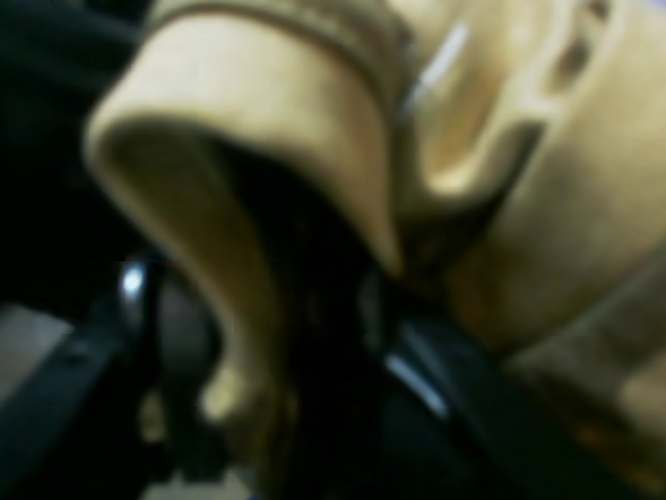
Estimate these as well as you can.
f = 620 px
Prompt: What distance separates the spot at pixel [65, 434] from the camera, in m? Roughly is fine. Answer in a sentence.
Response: Measured from the camera, the spot at pixel [65, 434] is 0.07 m away.

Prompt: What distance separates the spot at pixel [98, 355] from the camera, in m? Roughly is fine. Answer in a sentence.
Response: Measured from the camera, the spot at pixel [98, 355] is 0.08 m away.

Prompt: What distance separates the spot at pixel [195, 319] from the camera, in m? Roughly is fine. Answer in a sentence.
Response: Measured from the camera, the spot at pixel [195, 319] is 0.09 m away.

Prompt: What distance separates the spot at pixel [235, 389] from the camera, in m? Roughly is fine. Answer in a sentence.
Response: Measured from the camera, the spot at pixel [235, 389] is 0.09 m away.

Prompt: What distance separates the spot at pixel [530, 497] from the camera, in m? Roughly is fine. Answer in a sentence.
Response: Measured from the camera, the spot at pixel [530, 497] is 0.06 m away.

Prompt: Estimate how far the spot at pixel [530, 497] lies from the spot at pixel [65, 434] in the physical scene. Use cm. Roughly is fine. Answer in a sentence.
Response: The segment joining the spot at pixel [65, 434] and the spot at pixel [530, 497] has a length of 5 cm.

